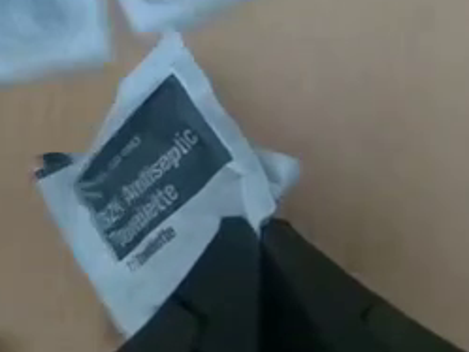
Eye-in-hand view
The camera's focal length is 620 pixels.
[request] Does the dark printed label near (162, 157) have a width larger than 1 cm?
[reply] yes
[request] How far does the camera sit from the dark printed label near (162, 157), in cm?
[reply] 12.2 cm
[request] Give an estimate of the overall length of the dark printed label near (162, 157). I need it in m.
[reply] 0.031 m
